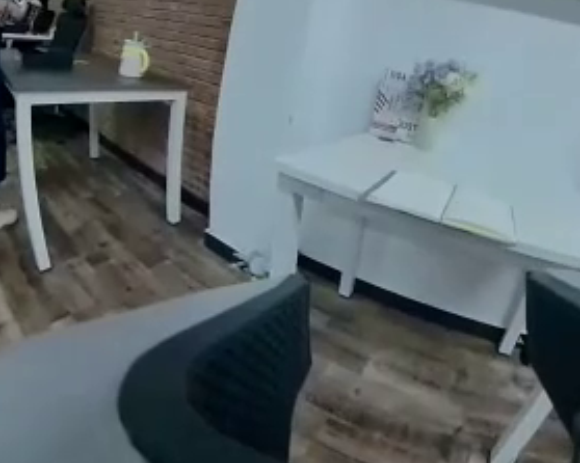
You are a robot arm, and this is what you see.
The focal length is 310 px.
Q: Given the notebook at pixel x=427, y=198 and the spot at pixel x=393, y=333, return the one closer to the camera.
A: notebook at pixel x=427, y=198
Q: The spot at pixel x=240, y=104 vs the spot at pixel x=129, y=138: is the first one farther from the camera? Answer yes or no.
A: No.
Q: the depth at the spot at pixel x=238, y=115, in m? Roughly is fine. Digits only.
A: 1.3
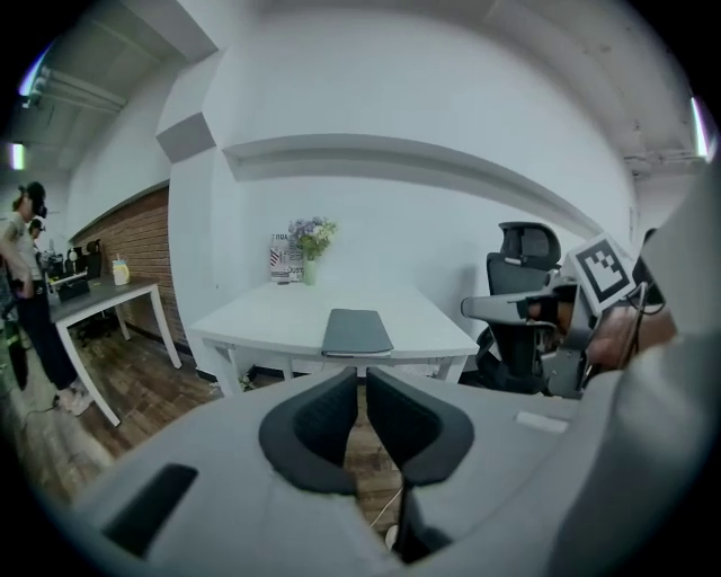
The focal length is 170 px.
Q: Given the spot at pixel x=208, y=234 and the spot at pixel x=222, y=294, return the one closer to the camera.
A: spot at pixel x=208, y=234
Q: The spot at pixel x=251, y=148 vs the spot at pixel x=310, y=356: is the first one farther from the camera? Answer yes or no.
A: Yes.
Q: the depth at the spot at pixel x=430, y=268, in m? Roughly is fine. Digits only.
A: 0.9
